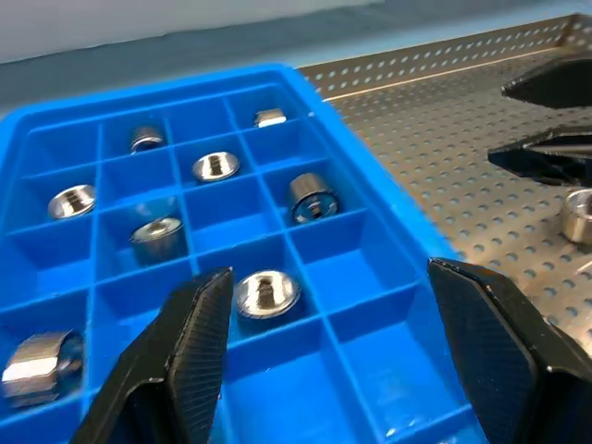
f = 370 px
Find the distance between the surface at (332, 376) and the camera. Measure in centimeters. Around 17.2 cm.
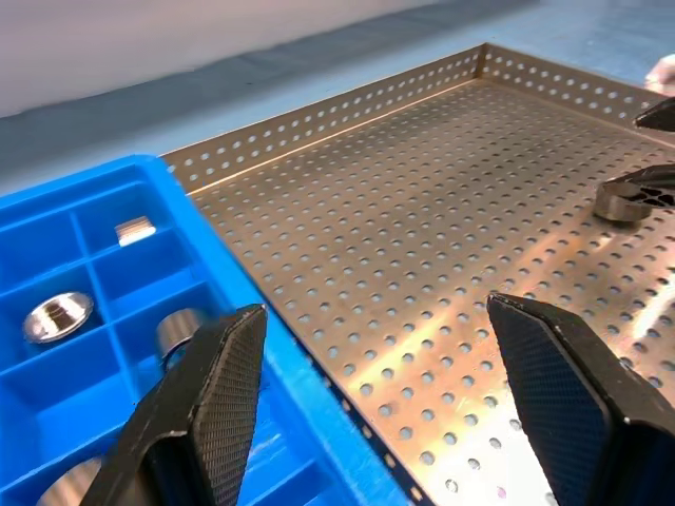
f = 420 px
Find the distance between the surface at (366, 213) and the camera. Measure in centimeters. Around 32.5 cm.
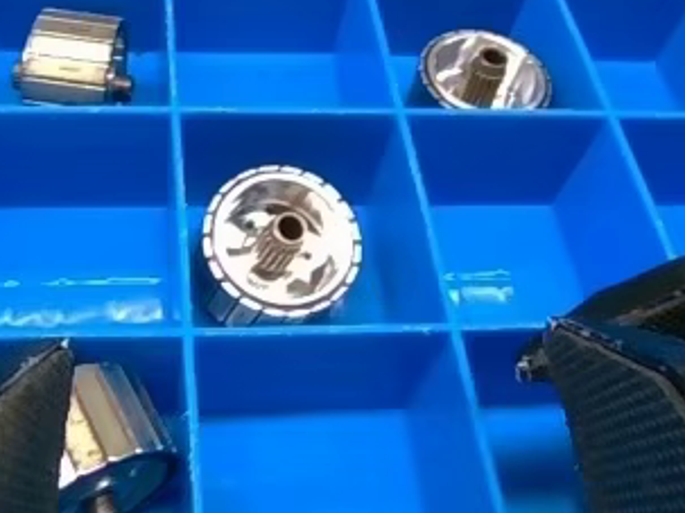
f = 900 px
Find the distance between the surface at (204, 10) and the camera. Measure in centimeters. Around 24.0 cm.
